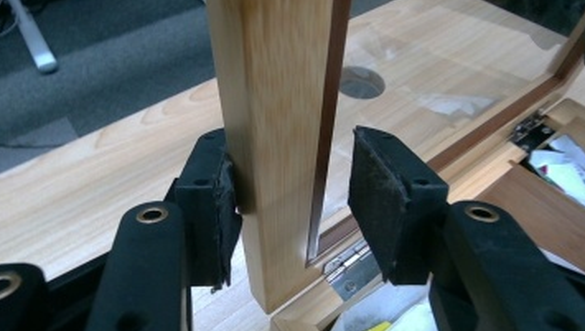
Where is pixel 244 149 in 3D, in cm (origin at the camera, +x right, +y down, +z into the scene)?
(-1.1, -0.4, 8.1)

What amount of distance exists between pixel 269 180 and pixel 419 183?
0.04 m

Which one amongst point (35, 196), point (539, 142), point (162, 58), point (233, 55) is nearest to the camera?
point (233, 55)

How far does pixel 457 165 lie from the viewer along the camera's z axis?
18.4 cm

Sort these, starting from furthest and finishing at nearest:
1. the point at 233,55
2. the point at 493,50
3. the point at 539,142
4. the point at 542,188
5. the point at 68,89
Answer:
1. the point at 68,89
2. the point at 493,50
3. the point at 539,142
4. the point at 542,188
5. the point at 233,55

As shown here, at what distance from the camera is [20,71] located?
1.30 meters

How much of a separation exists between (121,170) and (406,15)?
366mm

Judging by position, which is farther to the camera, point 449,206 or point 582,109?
point 582,109

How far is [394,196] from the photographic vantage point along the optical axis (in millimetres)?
86

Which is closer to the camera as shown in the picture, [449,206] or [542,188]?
[449,206]

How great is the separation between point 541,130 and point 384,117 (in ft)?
0.40

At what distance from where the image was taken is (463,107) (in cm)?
33.6

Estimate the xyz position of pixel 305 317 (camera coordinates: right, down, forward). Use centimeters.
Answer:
(0.5, 5.8, 13.7)

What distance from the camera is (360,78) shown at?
13.91 inches

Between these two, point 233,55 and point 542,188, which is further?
point 542,188

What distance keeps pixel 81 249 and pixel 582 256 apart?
280mm

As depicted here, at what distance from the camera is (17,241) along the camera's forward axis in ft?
0.72

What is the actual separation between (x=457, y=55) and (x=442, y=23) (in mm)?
62

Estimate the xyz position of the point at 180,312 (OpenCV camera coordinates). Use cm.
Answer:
(-1.6, 2.1, 4.9)

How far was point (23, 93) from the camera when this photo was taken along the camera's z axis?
1.23 meters

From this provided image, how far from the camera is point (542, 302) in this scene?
56 mm

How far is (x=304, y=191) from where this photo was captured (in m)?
0.10
